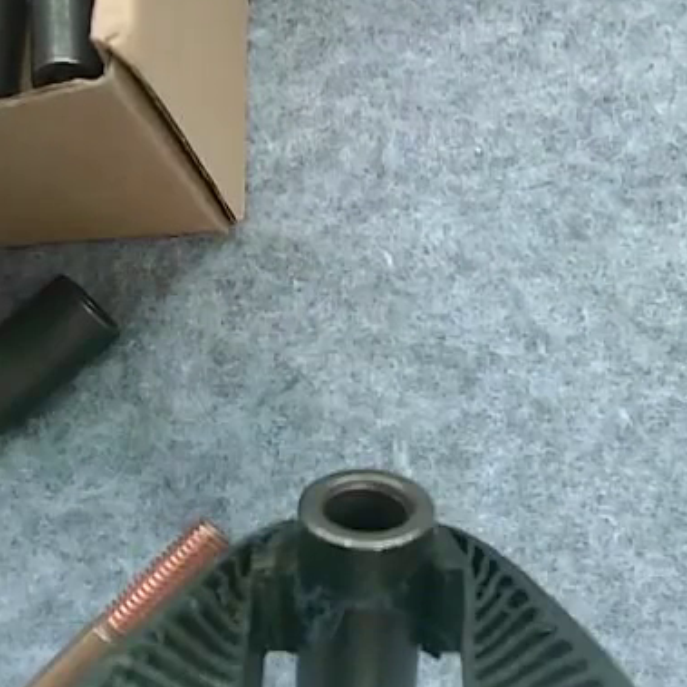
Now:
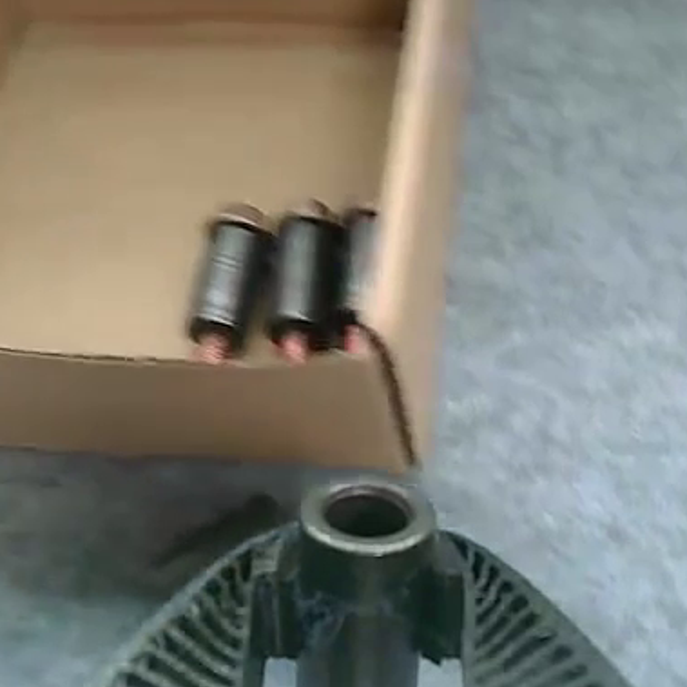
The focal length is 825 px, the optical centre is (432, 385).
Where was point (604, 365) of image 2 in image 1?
[440, 74]
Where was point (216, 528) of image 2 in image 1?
[13, 320]
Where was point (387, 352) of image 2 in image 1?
[133, 70]
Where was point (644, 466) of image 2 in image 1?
[491, 185]
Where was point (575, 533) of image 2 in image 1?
[421, 269]
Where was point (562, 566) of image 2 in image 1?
[410, 306]
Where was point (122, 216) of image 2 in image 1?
out of view
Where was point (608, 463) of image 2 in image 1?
[451, 187]
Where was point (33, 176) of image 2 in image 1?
out of view
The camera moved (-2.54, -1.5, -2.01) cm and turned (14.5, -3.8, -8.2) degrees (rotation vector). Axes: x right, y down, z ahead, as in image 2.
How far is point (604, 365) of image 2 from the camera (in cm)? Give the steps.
Same point in image 1: (440, 74)
Lens distortion: small
Corrected for the turn = (440, 74) rotated by (-14.5, 3.8, 8.2) degrees = (520, 302)
Disparity in x = 520 - 604 = -84 px
Pixels from centre = 520 - 432 = 88 px
Depth = (focal length * move right - pixels from centre * move ahead) / disparity = (825 * (-2.54) - 88 * (-2.01)) / (-84) = (-2095.5 - (-176.88)) / (-84) = -1918.62 / (-84) = 22.8 cm
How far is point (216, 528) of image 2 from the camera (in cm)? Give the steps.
Same point in image 1: (13, 320)
Lens distortion: small
Corrected for the turn = (13, 320) rotated by (-14.5, 3.8, 8.2) degrees = (77, 474)
Disparity in x = 77 - 216 = -139 px
Pixels from centre = 77 - 432 = -355 px
Depth = (focal length * move right - pixels from centre * move ahead) / disparity = (825 * (-2.54) - (-355) * (-2.01)) / (-139) = (-2095.5 - 713.55) / (-139) = -2809.05 / (-139) = 20.2 cm
